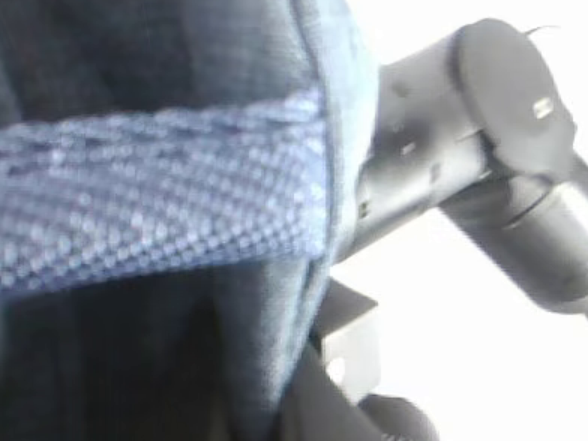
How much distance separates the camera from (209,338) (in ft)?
0.34

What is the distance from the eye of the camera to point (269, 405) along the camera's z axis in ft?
0.32

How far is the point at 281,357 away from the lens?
9.4cm

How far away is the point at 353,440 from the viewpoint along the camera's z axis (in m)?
0.08

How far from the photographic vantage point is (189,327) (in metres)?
0.12

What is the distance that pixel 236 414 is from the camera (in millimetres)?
97

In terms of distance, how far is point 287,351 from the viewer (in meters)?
0.10
